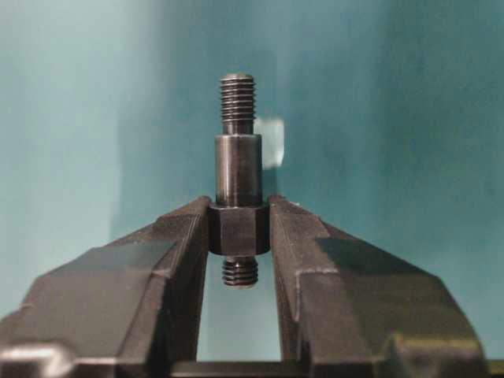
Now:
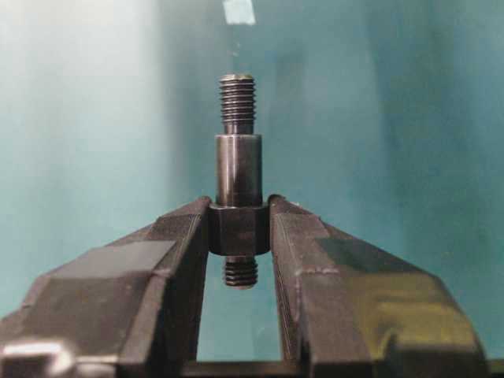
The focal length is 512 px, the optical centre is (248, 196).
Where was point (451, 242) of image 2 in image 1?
[456, 200]
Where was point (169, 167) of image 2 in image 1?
[152, 74]
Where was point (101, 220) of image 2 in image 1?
[66, 129]
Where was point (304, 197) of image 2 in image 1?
[307, 131]
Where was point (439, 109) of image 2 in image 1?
[477, 48]
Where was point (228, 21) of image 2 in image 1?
out of view
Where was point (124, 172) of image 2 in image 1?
[95, 73]
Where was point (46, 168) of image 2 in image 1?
out of view
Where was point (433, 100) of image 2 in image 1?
[472, 36]
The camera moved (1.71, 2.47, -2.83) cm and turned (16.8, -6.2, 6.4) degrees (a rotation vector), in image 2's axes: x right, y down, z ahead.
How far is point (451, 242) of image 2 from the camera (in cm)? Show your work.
Same point in image 1: (456, 200)
Lens distortion: small
With the camera's turn undone = (456, 200) rotated by (-16.8, 6.2, -6.4) degrees = (542, 330)
Parallax in x = 542 − 451 = 91 px
Pixels from centre = 542 − 248 = 294 px
Depth = (focal length × move right − pixels from centre × move ahead) ÷ parallax = (512 × 1.71 − 294 × (-2.83)) ÷ 91 = (875.52 − (-832.02)) ÷ 91 = 1707.54 ÷ 91 = 18.8 cm
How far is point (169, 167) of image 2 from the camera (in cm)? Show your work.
Same point in image 1: (152, 74)
Lens distortion: small
With the camera's turn undone = (152, 74) rotated by (-16.8, 6.2, -6.4) degrees = (206, 235)
Parallax in y = 235 − 167 = 68 px
Pixels from centre = 235 − 196 = 39 px
Depth = (focal length × move down − pixels from centre × move ahead) ÷ parallax = (512 × 2.47 − 39 × (-2.83)) ÷ 68 = (1264.64 − (-110.37)) ÷ 68 = 1375.01 ÷ 68 = 20.2 cm
